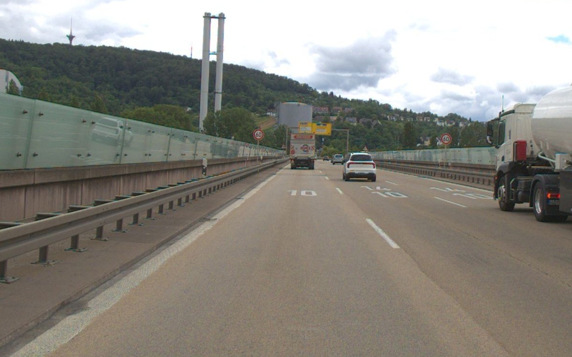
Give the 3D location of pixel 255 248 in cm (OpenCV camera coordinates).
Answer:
(-50, 110, 1273)

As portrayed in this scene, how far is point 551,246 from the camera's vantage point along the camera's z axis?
13441 mm

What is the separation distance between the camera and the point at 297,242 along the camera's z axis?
44.8 ft

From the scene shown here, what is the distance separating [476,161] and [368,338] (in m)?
49.5

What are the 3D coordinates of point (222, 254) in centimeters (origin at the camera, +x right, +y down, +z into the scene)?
(-99, 112, 1198)

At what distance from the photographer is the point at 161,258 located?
11320 millimetres

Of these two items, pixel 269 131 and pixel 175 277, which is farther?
pixel 269 131

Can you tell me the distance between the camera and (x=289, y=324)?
6994 millimetres

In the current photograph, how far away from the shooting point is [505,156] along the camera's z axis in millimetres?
22820

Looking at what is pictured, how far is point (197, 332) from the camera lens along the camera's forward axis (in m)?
6.61

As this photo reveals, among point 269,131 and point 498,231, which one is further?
point 269,131

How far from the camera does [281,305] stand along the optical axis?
26.0 ft

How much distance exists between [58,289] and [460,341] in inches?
167

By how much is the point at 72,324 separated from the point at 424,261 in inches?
226

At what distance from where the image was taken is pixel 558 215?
701 inches

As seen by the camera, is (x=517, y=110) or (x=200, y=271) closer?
(x=200, y=271)

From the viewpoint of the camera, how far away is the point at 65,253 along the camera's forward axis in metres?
10.8

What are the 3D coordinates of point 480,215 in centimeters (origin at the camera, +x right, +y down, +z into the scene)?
(528, 96, 2062)

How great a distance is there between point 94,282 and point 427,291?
3.76m

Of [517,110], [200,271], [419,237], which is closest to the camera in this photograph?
[200,271]

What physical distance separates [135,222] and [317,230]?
12.1ft

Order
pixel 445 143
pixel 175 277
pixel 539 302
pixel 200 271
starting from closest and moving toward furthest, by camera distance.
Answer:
pixel 539 302 < pixel 175 277 < pixel 200 271 < pixel 445 143

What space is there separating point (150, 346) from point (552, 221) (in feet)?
46.5
